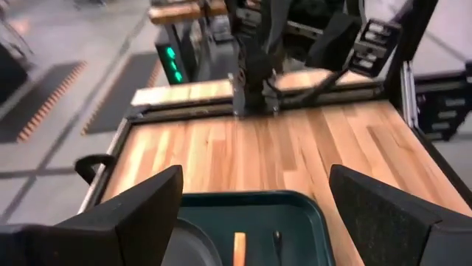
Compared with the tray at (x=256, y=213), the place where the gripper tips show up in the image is higher.
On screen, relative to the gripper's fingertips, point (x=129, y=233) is lower.
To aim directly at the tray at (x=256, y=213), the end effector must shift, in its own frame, down.
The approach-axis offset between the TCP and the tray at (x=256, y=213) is 28.6 cm.
